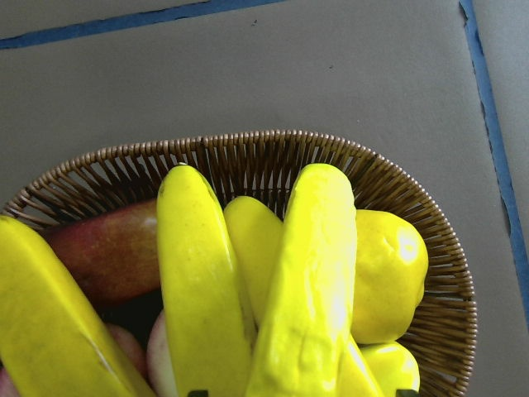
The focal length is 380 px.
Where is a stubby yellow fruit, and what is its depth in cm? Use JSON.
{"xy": [392, 255], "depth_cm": 20.3}
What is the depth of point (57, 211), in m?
0.241
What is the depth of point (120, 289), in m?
0.213
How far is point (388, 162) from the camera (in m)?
0.235
